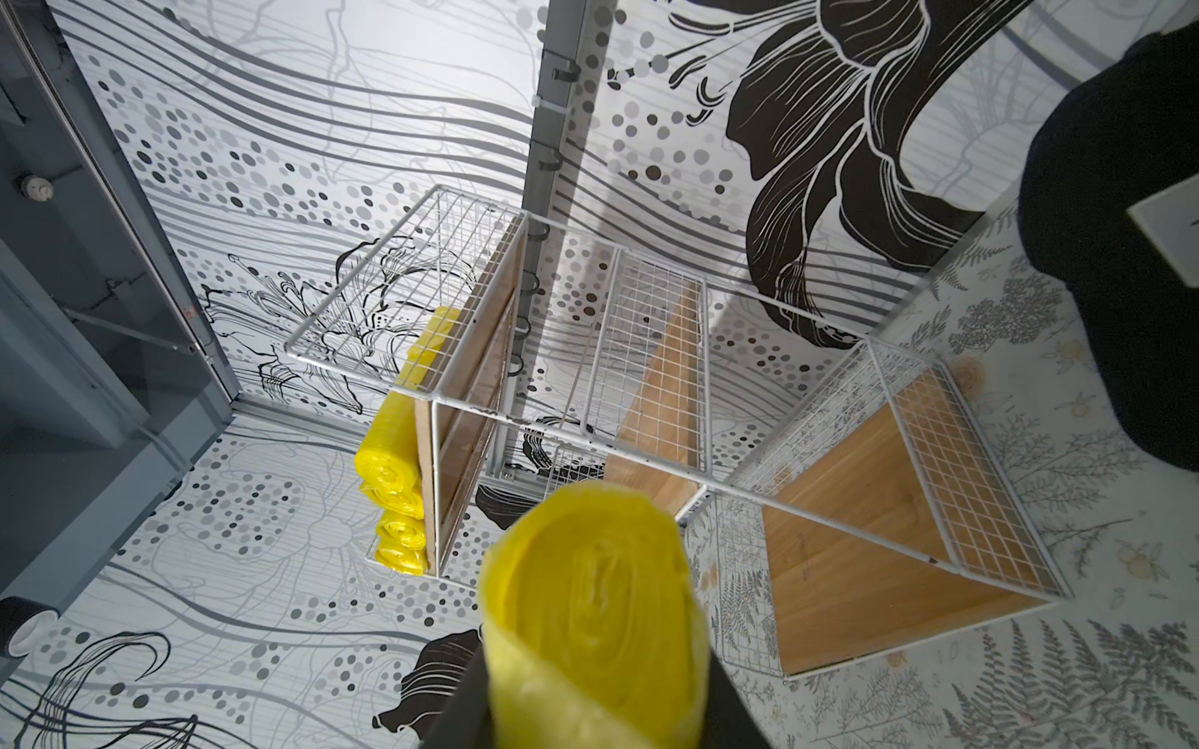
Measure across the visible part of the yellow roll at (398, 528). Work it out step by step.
Actual size ≈ 4.1 cm
Endpoints: (381, 520), (425, 540)
Size in the image = √((425 − 381)² + (540 − 520)²) = 48 px
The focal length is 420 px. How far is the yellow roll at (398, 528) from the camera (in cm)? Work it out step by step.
Distance from the camera = focal length × actual size / size in the image = 420 × 4.1 / 48 = 35.9 cm
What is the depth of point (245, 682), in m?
0.608
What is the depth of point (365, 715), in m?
0.623
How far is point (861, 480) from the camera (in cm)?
42.7
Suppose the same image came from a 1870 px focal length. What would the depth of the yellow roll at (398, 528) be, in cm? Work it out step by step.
Distance from the camera = focal length × actual size / size in the image = 1870 × 4.1 / 48 = 159.7 cm
